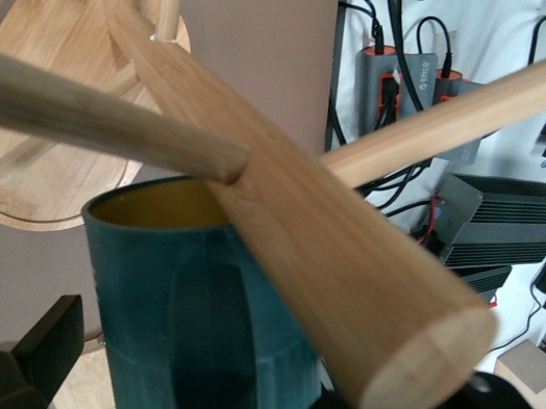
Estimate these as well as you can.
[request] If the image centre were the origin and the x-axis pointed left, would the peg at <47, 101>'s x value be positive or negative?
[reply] positive
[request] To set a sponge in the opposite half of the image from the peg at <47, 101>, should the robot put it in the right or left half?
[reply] right
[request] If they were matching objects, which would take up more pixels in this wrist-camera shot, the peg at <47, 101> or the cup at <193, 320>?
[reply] the peg
